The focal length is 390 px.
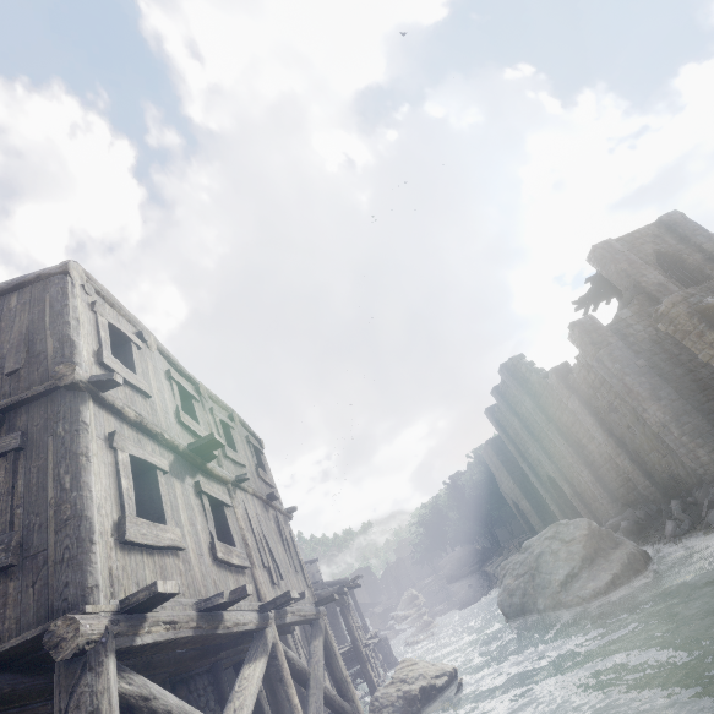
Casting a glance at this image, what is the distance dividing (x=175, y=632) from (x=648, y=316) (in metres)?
24.7

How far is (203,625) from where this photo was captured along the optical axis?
5.11 meters

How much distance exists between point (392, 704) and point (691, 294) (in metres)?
18.6

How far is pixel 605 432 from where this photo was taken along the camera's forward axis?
75.7 ft

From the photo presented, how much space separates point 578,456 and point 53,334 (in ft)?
98.6

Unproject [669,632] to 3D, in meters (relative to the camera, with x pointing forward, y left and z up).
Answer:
(11.86, -9.02, -7.95)

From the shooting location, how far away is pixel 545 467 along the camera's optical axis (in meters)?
33.7

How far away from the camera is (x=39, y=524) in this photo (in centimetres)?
400

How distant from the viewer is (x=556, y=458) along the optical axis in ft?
101

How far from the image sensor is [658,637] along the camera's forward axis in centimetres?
1195

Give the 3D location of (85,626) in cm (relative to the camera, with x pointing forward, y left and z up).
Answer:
(331, 228, -225)

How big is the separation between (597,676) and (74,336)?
15.6m

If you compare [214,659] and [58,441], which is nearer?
[58,441]

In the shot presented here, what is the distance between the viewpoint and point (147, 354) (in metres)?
7.95

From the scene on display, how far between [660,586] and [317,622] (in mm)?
13577

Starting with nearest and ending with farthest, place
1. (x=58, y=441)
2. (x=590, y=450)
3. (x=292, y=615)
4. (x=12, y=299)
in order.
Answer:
(x=58, y=441) → (x=12, y=299) → (x=292, y=615) → (x=590, y=450)

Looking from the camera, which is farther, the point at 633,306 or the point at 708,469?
the point at 633,306

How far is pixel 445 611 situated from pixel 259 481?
4376 cm

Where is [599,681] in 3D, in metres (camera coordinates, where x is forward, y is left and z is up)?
(11.31, -6.67, -8.93)

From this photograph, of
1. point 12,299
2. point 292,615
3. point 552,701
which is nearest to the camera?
point 12,299

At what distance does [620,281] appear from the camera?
23144mm

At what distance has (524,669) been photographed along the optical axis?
603 inches

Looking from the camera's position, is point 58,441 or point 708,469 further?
point 708,469
